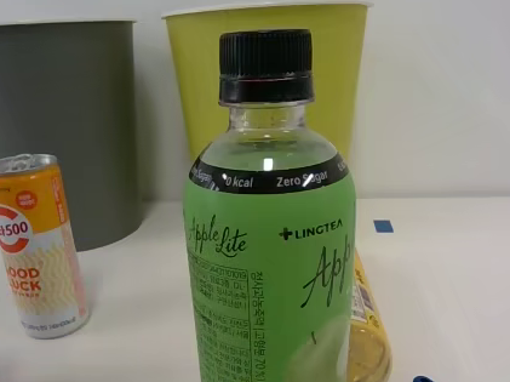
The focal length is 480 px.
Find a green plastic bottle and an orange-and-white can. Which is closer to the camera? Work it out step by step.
Green plastic bottle: pixel (269, 223), depth ≈ 14.9 cm
Orange-and-white can: pixel (29, 215), depth ≈ 32.5 cm
Compare the depths: 14.9 < 32.5
Closer to the camera: green plastic bottle
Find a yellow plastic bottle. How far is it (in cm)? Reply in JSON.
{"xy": [371, 358], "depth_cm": 26.9}
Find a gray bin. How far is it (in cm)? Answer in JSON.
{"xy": [75, 93], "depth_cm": 45.2}
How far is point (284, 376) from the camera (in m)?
0.173
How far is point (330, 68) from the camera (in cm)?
41.9
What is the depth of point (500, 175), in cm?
60.9
